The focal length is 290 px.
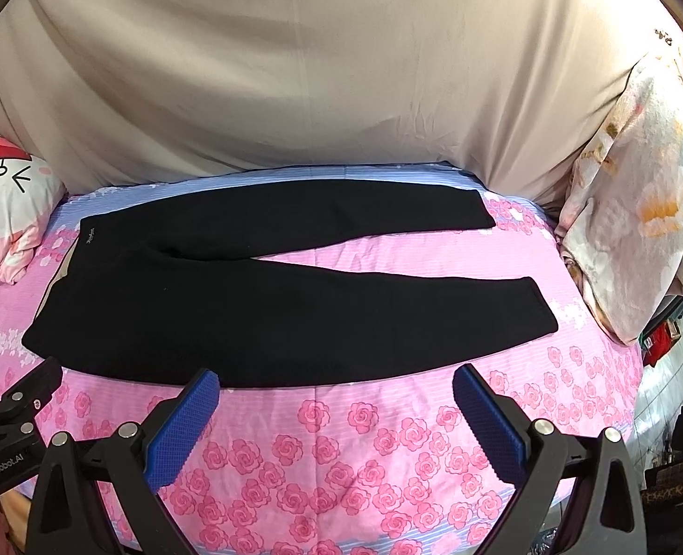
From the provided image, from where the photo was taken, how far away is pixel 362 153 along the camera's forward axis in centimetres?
44.7

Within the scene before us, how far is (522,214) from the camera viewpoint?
1.849ft

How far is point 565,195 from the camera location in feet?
1.798

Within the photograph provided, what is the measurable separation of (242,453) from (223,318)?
16.6 centimetres

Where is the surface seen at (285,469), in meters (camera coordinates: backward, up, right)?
(-0.242, -0.196, -0.056)

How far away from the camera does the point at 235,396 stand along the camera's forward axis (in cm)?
28.3

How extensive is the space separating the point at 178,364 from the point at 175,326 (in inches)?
2.03

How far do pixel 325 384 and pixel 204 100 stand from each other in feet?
1.339

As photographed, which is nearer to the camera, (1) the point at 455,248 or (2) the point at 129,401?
(2) the point at 129,401

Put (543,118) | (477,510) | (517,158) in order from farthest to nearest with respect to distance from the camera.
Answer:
(517,158) > (543,118) > (477,510)

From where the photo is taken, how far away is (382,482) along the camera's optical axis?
239mm

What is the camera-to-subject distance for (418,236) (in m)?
0.462

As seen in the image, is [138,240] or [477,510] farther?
[138,240]

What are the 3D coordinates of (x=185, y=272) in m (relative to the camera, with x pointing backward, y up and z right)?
(-0.366, 0.008, -0.222)

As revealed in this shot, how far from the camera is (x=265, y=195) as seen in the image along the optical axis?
477 mm

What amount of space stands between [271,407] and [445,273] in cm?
30.9

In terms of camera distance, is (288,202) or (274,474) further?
(288,202)

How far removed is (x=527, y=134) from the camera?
0.398 meters

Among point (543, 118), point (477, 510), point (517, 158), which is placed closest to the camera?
point (477, 510)

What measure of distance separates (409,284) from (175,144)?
0.464 meters

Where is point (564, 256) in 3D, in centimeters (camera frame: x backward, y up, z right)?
(-50.5, 5.2, 50.4)

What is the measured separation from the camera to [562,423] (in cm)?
28.2

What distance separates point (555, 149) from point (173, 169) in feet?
2.596
